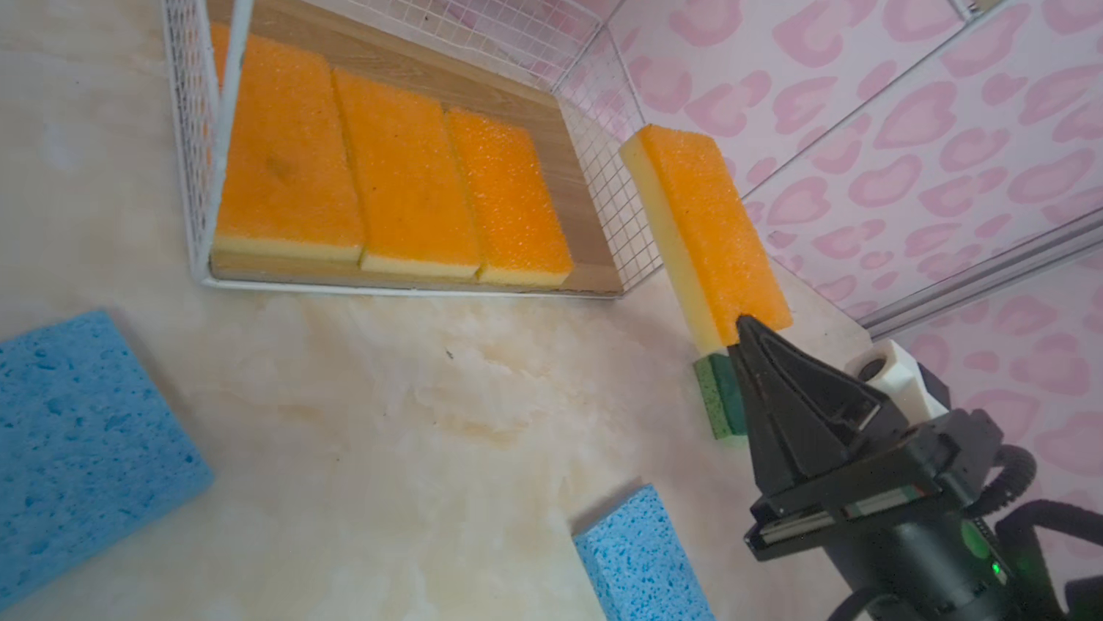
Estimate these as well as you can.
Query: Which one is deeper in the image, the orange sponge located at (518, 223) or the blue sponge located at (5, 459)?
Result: It would be the orange sponge.
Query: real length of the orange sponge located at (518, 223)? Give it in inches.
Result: My estimate is 4.6 inches.
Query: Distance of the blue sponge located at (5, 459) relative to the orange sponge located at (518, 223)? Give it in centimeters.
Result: 26.3 centimeters or so.
